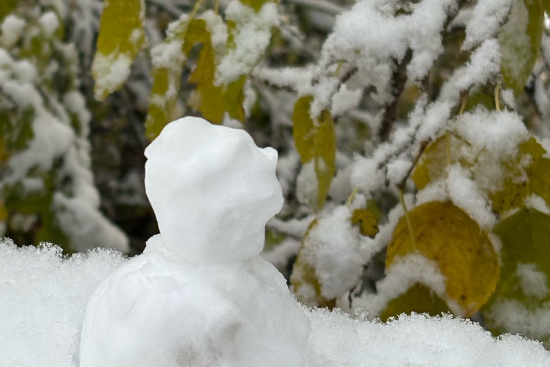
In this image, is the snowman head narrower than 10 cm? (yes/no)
Yes
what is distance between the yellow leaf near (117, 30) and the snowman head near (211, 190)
They're about 23.7 cm apart.
